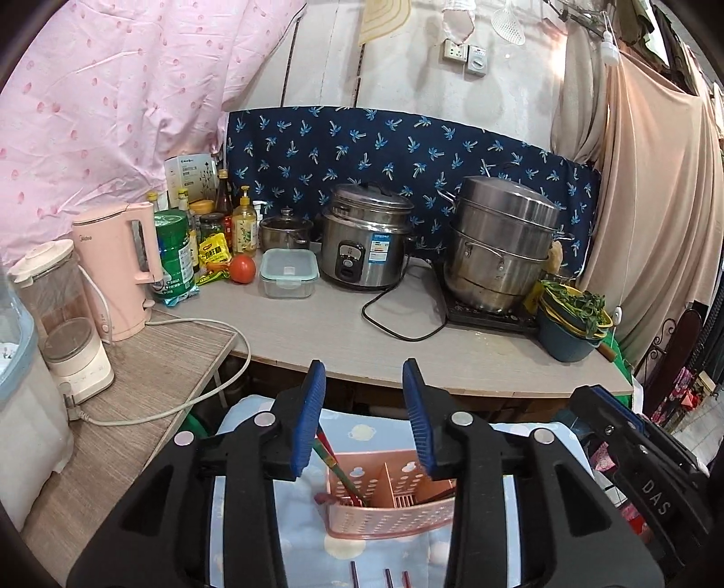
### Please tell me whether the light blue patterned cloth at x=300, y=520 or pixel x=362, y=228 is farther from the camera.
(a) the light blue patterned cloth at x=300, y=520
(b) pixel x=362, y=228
b

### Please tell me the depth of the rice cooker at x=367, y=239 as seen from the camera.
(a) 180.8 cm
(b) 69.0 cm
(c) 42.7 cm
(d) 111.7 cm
b

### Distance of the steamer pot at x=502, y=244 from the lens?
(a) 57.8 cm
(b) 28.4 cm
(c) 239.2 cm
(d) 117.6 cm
a

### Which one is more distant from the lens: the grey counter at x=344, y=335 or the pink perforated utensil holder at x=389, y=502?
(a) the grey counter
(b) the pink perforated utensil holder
a

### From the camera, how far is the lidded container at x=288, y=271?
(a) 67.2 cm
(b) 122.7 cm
a

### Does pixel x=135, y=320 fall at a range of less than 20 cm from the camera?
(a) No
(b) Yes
a

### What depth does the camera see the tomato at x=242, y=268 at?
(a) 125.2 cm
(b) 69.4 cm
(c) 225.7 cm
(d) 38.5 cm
b

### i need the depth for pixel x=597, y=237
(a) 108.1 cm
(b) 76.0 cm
b

